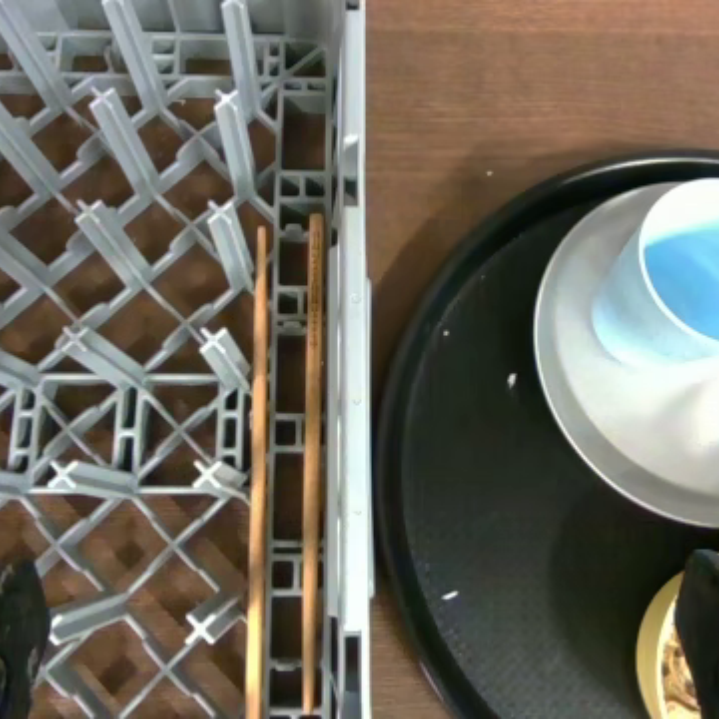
Relative to the fingertips, the closer of the pale round plate at pixel (x=692, y=430) and the large round black plastic tray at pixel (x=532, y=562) is the large round black plastic tray.
The gap from the gripper tips to the blue cup is around 277 mm.
